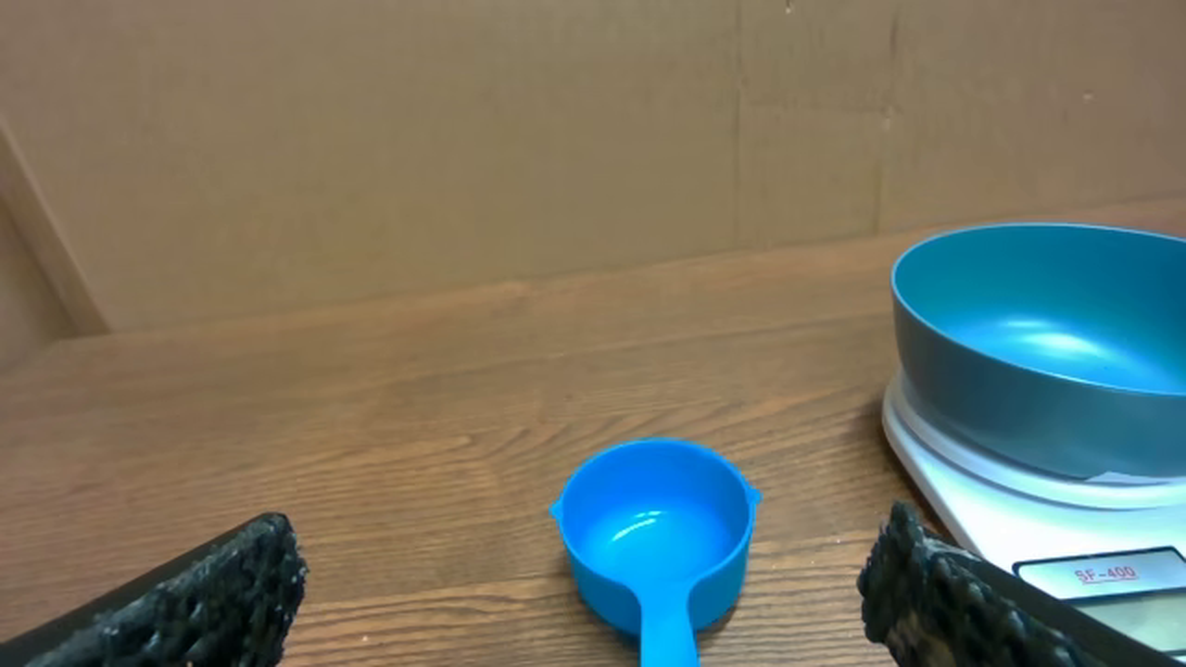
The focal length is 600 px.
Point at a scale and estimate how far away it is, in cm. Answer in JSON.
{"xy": [1085, 536], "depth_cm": 25.8}
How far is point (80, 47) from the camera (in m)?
0.497
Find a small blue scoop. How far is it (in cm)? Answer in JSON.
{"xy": [656, 506], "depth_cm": 31.1}
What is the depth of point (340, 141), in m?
0.546
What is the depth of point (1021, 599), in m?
0.068
